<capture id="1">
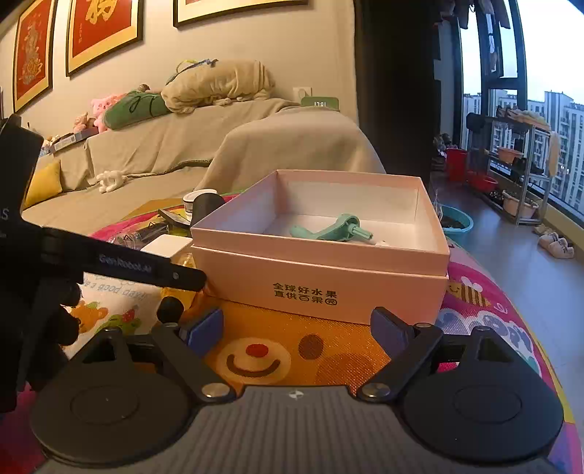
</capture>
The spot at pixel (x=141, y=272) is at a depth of 14.8 centimeters.
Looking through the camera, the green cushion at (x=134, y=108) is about 97.7 centimeters away.
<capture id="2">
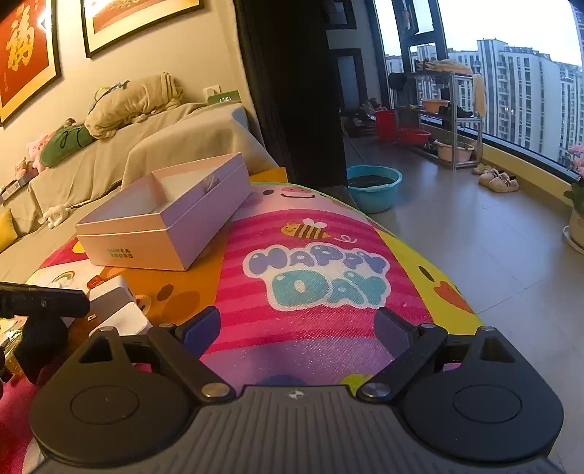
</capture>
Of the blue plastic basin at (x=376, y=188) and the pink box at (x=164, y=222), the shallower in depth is the pink box.
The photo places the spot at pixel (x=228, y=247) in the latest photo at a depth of 29.1 centimeters.
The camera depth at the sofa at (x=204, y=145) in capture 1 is 106.1 centimeters.
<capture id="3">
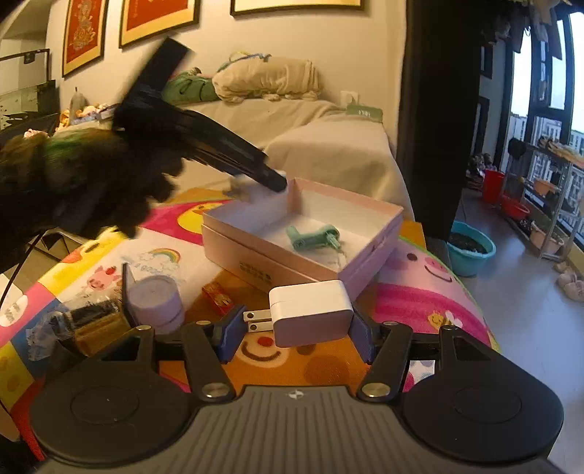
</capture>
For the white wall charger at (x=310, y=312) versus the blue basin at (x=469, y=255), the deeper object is the blue basin.
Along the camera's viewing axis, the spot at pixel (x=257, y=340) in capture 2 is 17.7 centimeters out.
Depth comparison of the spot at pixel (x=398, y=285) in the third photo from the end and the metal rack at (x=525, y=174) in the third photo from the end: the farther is the metal rack at (x=525, y=174) in the third photo from the end.
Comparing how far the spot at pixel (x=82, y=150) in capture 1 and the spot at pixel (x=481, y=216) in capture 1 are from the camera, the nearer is the spot at pixel (x=82, y=150) in capture 1.
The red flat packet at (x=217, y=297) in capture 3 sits 28.1 centimeters from the camera.
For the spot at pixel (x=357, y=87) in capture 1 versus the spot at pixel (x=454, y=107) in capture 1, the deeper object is the spot at pixel (x=454, y=107) in capture 1.
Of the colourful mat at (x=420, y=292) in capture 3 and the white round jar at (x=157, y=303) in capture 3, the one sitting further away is the colourful mat.
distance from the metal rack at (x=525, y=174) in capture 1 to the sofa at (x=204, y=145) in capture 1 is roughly 201.9 centimeters
